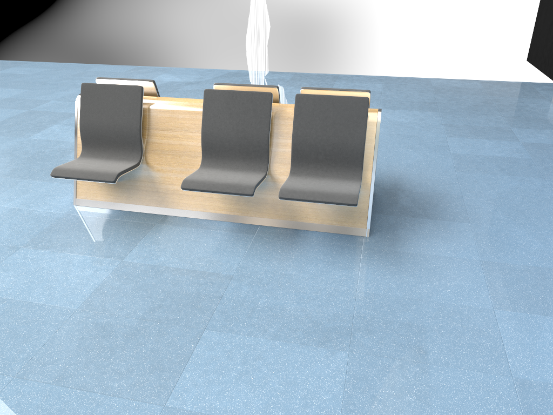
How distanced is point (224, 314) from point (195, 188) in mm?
905

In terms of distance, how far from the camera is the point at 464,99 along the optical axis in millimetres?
6569

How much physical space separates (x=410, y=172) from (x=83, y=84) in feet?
9.21

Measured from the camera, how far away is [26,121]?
5.73 meters

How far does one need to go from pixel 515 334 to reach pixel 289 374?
1179 millimetres

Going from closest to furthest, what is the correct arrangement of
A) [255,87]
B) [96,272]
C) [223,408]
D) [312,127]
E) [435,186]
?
[223,408]
[96,272]
[312,127]
[255,87]
[435,186]

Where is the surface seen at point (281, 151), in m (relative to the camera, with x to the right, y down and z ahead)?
(0.04, -0.39, 3.35)

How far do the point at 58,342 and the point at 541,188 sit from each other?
3750 millimetres

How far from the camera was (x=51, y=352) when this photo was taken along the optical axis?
232 cm

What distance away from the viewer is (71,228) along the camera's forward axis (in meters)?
3.41

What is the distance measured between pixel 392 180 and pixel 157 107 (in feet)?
6.70

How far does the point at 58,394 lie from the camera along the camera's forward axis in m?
2.10

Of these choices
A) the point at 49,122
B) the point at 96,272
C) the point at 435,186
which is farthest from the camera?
the point at 49,122

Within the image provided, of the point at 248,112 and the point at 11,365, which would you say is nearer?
the point at 11,365

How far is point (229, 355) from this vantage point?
7.55 ft

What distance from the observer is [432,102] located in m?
6.42

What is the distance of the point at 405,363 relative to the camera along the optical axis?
7.38ft

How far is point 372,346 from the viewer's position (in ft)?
7.71

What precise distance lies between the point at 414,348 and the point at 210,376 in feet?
3.25

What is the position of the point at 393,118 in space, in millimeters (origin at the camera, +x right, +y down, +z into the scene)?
(1424, -1083, 5805)

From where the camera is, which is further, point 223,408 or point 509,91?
point 509,91

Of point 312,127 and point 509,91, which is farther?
point 509,91

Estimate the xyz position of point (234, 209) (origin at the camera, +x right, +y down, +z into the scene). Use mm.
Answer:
(-303, 18, 3473)
